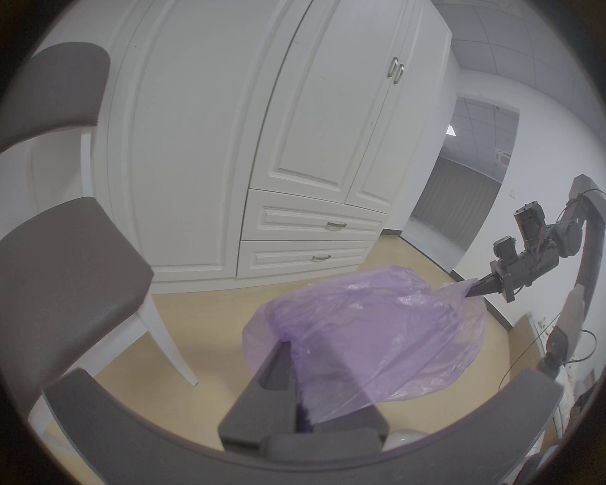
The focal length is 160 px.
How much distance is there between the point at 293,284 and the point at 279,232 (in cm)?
33.5

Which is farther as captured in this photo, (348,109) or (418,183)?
(418,183)

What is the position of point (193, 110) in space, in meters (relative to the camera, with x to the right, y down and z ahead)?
(-0.256, -0.310, 0.270)

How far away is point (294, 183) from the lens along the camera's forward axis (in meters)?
0.514

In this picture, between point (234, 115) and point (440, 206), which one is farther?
point (440, 206)

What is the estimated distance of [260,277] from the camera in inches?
27.48

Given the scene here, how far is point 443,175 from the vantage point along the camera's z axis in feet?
15.157

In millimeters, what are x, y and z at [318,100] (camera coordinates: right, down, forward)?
(46, -415, 383)

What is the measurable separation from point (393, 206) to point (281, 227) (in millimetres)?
670

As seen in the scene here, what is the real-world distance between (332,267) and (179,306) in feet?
2.513

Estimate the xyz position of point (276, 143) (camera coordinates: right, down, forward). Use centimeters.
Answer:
(-7.5, -28.0, 41.3)

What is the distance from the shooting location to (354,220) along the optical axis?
2.487ft

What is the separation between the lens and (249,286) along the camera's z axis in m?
0.705

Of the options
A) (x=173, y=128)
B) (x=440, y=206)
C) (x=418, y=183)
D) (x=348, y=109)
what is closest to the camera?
(x=173, y=128)

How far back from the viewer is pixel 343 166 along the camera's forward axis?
1.842 feet

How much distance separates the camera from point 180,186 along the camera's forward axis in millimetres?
358

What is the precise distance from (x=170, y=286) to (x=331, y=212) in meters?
0.708

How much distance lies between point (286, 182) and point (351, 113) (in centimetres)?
32.9

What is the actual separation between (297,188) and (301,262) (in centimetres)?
35.8

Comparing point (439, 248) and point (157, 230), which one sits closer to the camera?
point (157, 230)

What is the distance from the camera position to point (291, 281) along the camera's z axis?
2.694 ft

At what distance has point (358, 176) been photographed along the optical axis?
620mm

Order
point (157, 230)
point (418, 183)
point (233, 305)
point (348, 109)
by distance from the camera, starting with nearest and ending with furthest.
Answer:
1. point (157, 230)
2. point (348, 109)
3. point (233, 305)
4. point (418, 183)
